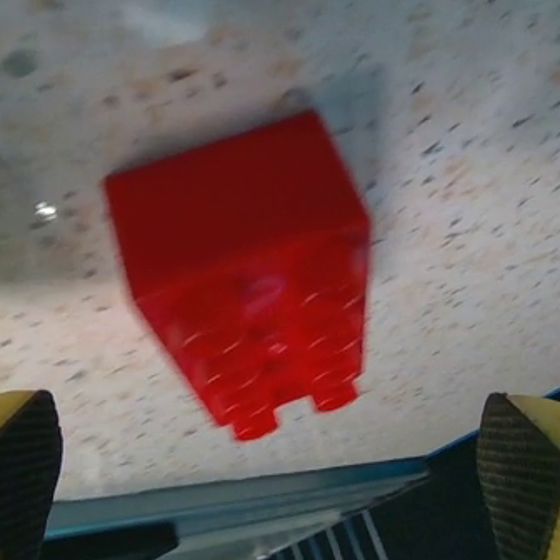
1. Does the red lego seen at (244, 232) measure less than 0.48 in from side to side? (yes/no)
No
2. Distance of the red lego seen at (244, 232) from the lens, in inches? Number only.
3.2
